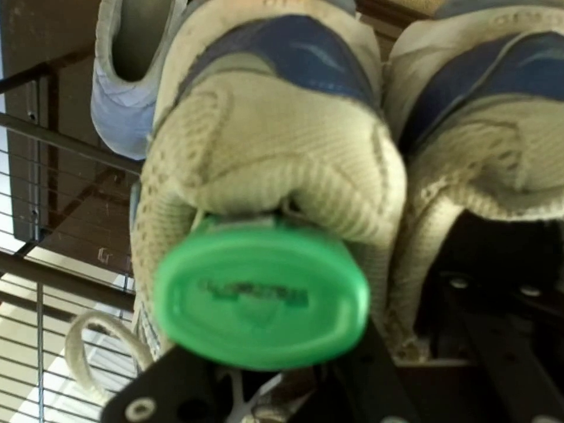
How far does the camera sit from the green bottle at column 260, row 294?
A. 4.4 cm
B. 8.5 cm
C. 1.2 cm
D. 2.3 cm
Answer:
B
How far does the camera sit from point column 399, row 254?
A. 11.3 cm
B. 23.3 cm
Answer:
A
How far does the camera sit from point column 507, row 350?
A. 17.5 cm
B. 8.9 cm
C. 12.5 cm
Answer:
B
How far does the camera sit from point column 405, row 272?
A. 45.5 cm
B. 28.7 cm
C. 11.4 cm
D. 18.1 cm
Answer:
C
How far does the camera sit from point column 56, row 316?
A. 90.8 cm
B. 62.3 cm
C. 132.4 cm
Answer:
B
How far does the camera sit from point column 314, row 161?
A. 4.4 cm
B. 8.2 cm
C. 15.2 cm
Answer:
B
